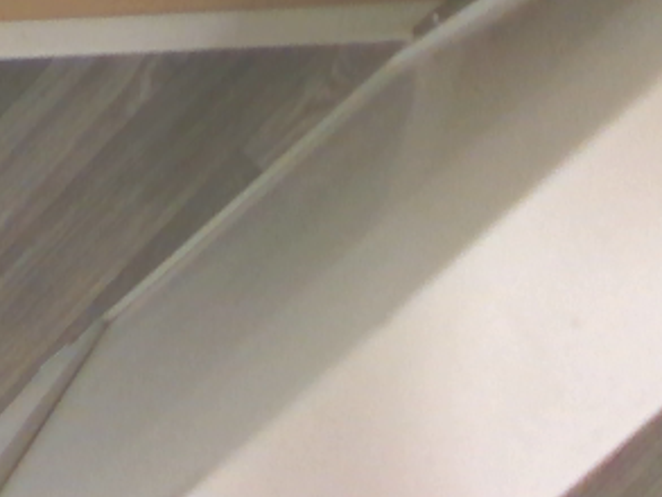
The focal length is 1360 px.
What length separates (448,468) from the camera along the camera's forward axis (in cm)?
11.0

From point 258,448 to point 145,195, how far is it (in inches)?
31.86

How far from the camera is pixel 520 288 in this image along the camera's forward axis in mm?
110

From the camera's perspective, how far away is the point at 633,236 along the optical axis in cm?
11.1

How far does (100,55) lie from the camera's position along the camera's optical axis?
90.0 cm

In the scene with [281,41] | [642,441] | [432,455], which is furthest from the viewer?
[642,441]

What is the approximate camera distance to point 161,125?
907 millimetres

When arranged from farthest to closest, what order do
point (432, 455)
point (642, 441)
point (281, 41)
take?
point (642, 441) > point (281, 41) > point (432, 455)

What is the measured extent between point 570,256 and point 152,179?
81.0cm

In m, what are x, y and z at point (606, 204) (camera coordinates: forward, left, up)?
(0.110, -0.021, 0.003)

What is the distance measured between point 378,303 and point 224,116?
80.3 centimetres

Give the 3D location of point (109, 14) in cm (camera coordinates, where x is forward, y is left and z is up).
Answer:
(81.4, 13.3, 14.1)

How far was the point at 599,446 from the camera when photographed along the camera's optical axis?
0.111m

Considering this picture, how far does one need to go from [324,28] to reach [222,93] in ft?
0.372

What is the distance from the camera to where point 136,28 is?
82.1 centimetres

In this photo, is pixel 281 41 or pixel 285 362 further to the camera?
pixel 281 41

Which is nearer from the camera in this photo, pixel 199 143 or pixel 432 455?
pixel 432 455

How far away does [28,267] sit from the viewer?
90.0 cm

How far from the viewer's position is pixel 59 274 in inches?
35.55

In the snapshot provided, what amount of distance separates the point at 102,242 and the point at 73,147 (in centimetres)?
6.7

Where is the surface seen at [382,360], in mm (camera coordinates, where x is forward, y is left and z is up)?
(109, -4, -9)
